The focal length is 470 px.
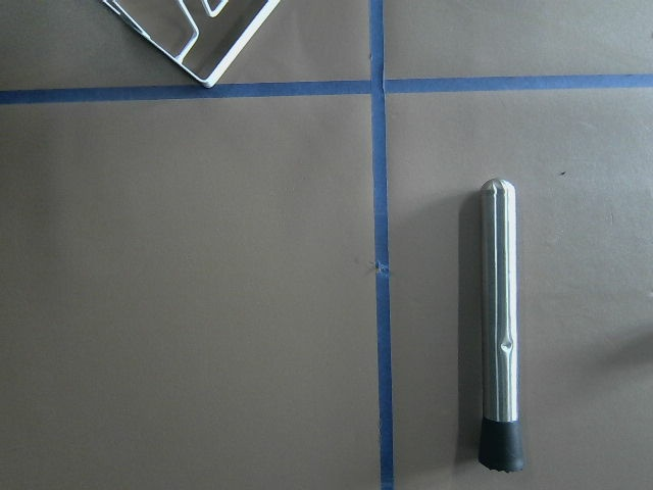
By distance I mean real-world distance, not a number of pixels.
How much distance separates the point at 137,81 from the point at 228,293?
167 mm

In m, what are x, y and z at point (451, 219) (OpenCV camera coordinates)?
(0.093, -0.021, 0.353)

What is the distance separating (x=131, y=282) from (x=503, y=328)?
10.72 inches

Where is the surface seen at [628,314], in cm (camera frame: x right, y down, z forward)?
(22.9, 5.1, 35.9)

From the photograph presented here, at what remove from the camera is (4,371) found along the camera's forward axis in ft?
1.153

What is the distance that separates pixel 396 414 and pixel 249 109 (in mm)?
252

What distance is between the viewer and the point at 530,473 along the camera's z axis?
36.4 cm

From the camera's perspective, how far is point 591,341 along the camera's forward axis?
360 millimetres

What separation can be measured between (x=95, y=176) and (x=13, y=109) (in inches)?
2.97

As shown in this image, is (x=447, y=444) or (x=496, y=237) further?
(x=447, y=444)

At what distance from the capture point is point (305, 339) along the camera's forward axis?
1.166 feet

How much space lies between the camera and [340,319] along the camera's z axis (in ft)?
1.165

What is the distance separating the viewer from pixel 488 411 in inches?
13.57

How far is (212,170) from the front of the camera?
348mm

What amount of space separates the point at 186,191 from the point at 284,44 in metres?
0.128

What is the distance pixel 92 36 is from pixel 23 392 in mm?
267

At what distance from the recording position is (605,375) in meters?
0.361

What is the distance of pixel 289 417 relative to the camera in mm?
358

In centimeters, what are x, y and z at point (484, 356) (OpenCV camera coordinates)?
(11.4, 7.9, 34.6)
